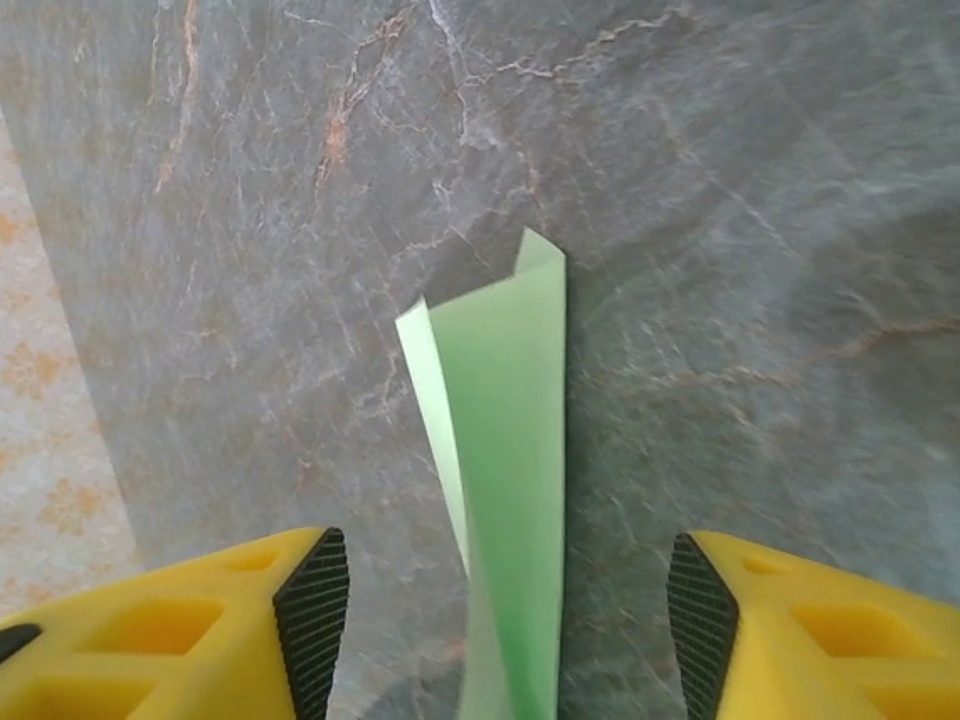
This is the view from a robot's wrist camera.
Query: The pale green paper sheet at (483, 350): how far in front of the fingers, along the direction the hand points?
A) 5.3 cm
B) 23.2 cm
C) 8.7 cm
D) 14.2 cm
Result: C
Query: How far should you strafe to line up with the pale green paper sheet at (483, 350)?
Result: left by 0.7 cm
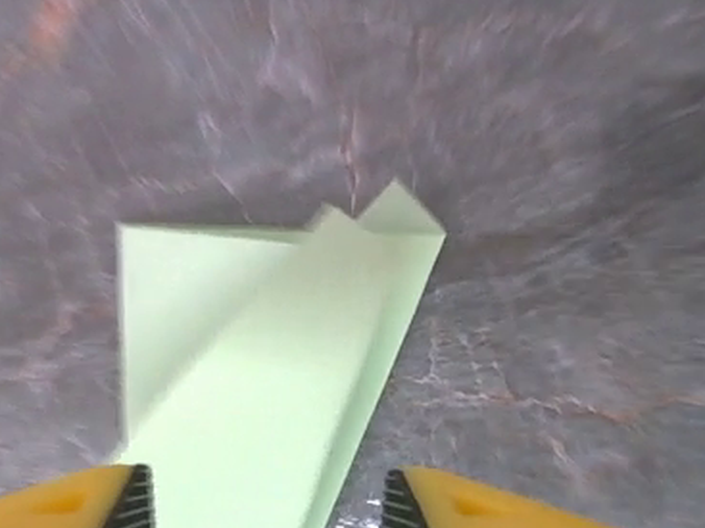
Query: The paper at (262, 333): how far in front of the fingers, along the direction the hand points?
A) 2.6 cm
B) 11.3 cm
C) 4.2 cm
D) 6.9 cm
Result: D
